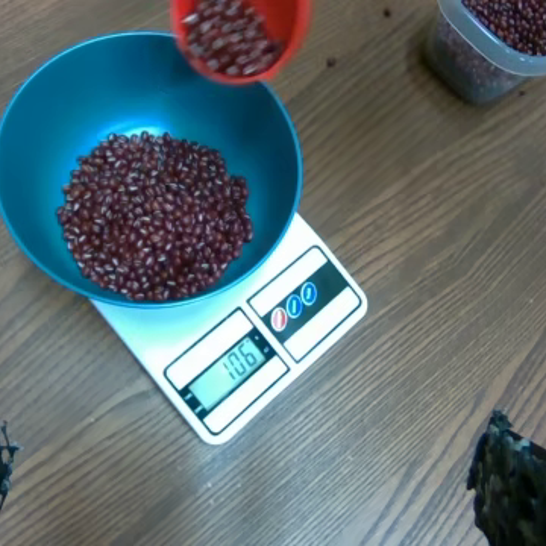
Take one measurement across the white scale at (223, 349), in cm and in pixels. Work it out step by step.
True size ≈ 15.2 cm
Edges: (152, 378), (322, 242)
Size in the image = √((322 - 152)² + (378 - 242)²) = 218 px
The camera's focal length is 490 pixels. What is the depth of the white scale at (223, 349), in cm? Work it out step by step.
Depth = focal length × true size / size in the image = 490 × 15.2 / 218 = 34.2 cm
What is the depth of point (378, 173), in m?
0.404
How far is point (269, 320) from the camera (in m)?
0.338
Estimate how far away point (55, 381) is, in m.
0.326
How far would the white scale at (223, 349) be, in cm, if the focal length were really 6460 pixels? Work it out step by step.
Depth = focal length × true size / size in the image = 6460 × 15.2 / 218 = 450.4 cm
